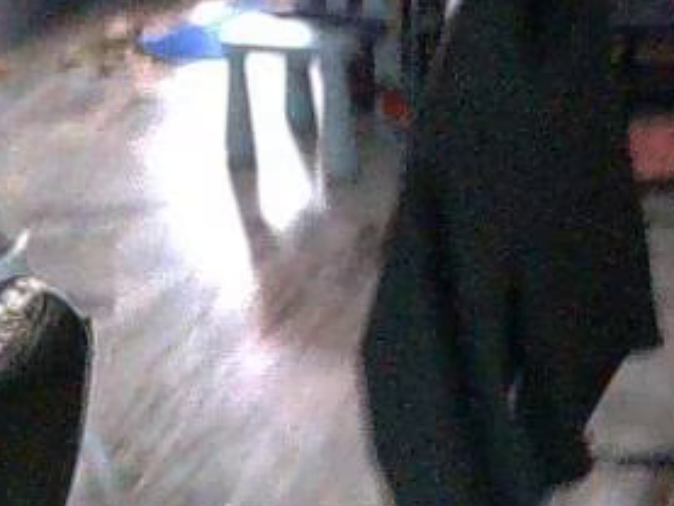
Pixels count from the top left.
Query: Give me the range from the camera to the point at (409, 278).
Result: About 0.559 meters.
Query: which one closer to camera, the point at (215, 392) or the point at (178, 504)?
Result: The point at (178, 504).
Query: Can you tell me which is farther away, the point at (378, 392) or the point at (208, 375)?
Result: The point at (208, 375).
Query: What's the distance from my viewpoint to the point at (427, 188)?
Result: About 0.553 meters.
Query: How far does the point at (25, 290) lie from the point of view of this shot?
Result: About 0.094 meters.
